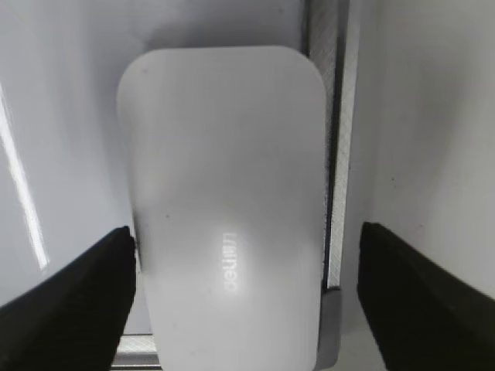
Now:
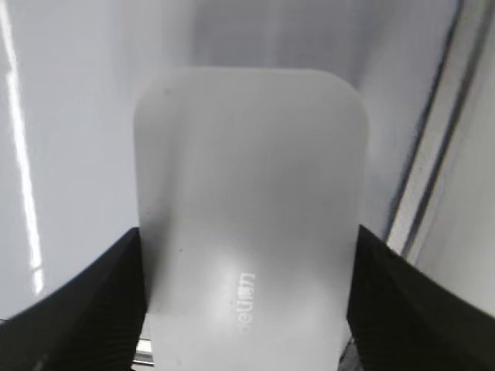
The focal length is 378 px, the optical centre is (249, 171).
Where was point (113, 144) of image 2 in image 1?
out of view
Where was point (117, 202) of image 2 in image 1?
out of view
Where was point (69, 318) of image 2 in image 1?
on the gripper
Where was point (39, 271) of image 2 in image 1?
out of view
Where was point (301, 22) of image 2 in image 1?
out of view
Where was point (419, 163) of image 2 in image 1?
[356, 33]
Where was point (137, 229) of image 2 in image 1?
on the gripper
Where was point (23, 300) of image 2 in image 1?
out of view
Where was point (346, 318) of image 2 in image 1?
on the gripper
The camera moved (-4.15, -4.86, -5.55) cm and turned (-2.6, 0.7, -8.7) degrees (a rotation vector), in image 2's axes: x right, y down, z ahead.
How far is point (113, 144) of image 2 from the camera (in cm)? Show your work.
In image 1: out of view, so can't triangulate
Estimated depth ≈ 20.1 cm
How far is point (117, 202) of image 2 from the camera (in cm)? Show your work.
In image 1: out of view, so can't triangulate
Estimated depth ≈ 21.5 cm
